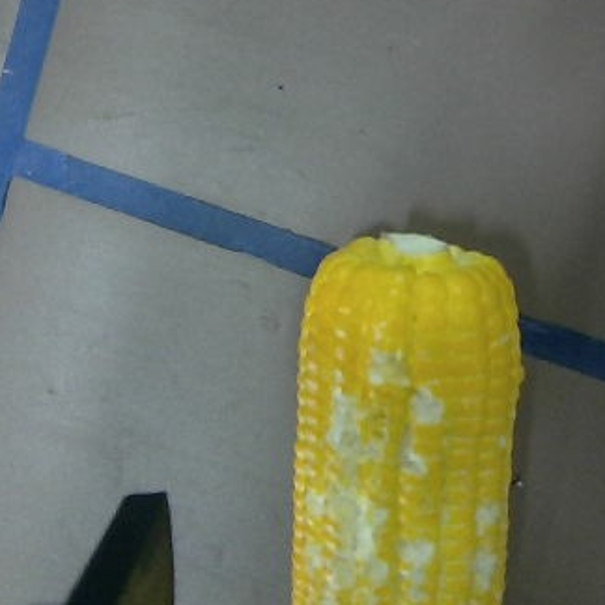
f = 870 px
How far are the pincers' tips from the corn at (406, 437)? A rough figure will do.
Estimated at 1 inch.

